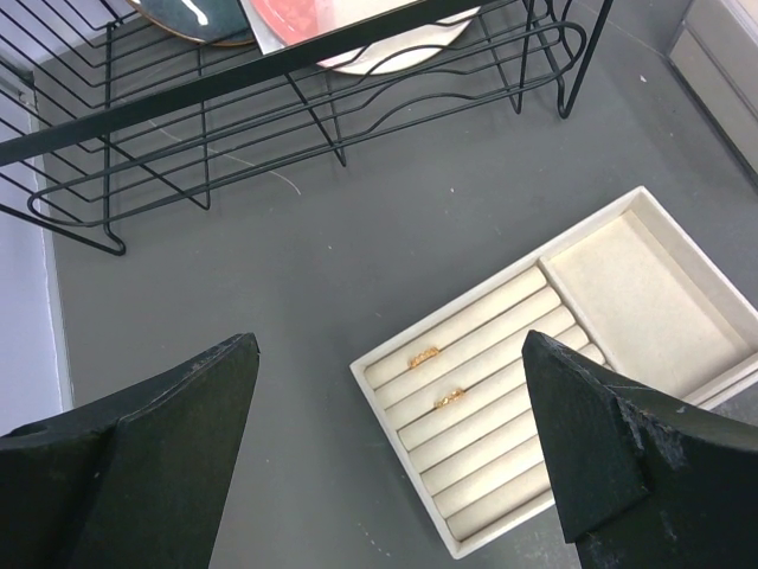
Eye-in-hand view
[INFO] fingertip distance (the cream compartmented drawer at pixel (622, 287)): 226 mm
